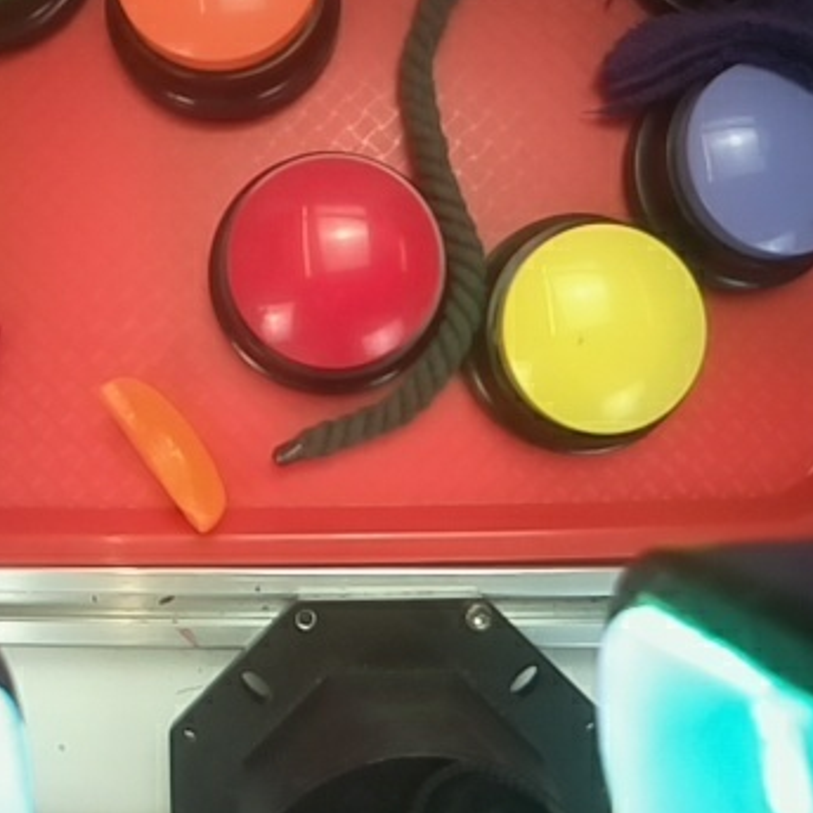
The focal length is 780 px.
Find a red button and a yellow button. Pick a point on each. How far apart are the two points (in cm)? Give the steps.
Red button: at (329, 263), depth ≈ 25.4 cm
Yellow button: at (594, 327), depth ≈ 26.0 cm
Offset in the image plane ≈ 9.1 cm
Depth offset = 26.0 - 25.4 = 0.6 cm
Total distance = sqrt(offset in the image plane^2 + depth offset^2) = sqrt(9.1^2 + 0.6^2) = 9.1 cm
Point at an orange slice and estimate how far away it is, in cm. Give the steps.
Location: (168, 450)
Opposite edges: (118, 379), (221, 517)
Size in the image = sqrt((221 - 118)^2 + (517 - 379)^2) = 172 px
Actual size ≈ 6.0 cm
Depth = focal length * actual size / size in the image = 780 * 6.0 / 172 = 27.2 cm
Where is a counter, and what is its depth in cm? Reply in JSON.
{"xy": [320, 582], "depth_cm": 28.3}
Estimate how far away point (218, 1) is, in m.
0.26
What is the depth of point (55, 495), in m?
0.28
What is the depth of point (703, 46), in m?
0.27
